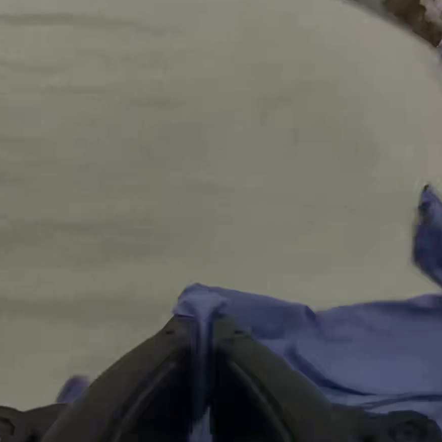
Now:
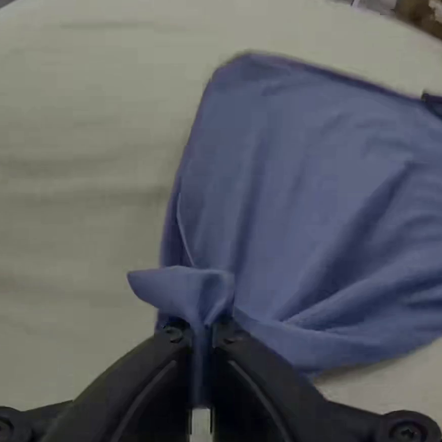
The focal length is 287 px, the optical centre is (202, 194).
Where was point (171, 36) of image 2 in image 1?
[103, 38]
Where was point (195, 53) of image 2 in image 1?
[122, 66]
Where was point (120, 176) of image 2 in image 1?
out of view
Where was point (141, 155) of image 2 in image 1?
[22, 236]
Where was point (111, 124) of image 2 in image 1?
out of view
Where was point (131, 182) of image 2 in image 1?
[8, 276]
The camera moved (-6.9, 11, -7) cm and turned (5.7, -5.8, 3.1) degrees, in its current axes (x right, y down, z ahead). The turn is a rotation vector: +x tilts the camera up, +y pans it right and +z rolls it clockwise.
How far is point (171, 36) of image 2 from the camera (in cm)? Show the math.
Same point in image 1: (103, 38)
Lens distortion: too large to triangulate
Estimated depth ≈ 51.2 cm
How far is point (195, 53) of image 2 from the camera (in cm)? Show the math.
Same point in image 1: (122, 66)
Lens distortion: too large to triangulate
Estimated depth ≈ 46.3 cm
